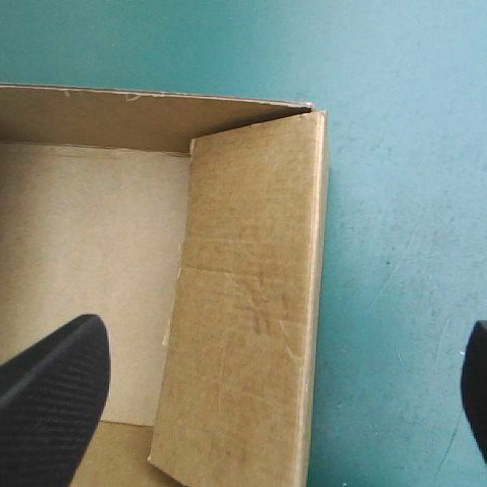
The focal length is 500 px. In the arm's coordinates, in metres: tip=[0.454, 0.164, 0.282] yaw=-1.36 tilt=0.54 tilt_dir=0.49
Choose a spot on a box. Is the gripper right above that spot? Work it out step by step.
Box: pixel (159, 213)
Where the gripper would land: (315, 332)
Gap right in the image ≈ -0.113 m
Gap up in the image ≈ 0.066 m
Image right, in the arm's axes = (cos(yaw), sin(yaw)) = (cos(-1.36), sin(-1.36)) = (0.209, -0.978)
Image up, in the arm's axes = (-sin(yaw), cos(yaw)) = (0.978, 0.209)
Move = gap right × image right + gap up × image up = -0.113 × (0.209, -0.978) + 0.066 × (0.978, 0.209) = (0.041, 0.124) m
Goal = tip + move = (0.454, 0.164) + (0.041, 0.124) = (0.495, 0.288) m
Length of the move = √(0.041² + 0.124²) = 0.131 m
Lined up (within 0.02 m)? 0.131 ≥ 0.02, so no
